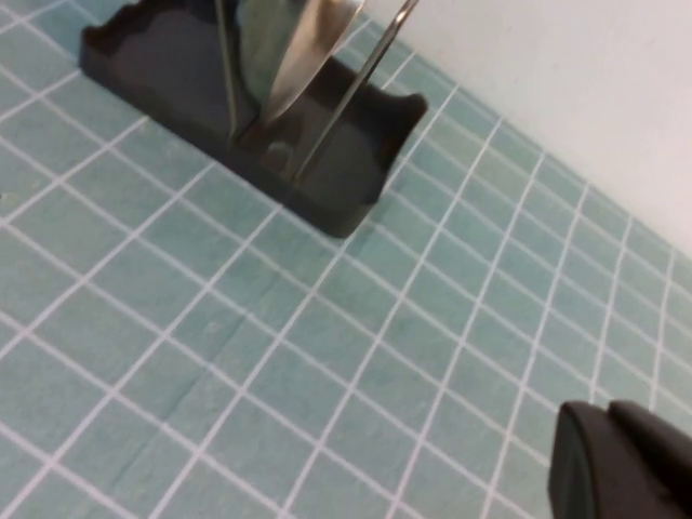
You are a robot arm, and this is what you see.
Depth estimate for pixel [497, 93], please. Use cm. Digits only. 57.9
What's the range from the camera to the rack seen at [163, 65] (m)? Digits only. 0.433
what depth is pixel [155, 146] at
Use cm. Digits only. 39.4
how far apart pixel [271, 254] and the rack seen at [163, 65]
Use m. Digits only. 0.154
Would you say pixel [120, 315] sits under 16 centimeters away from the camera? no
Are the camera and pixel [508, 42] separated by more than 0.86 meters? no
